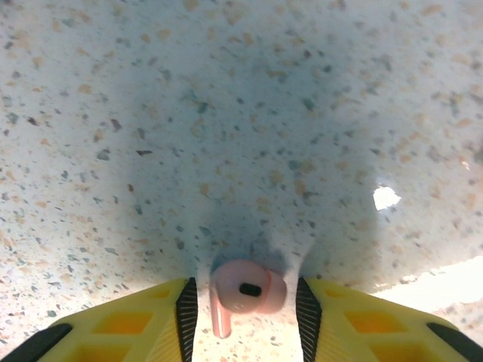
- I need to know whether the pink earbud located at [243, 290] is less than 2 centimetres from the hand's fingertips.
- Yes
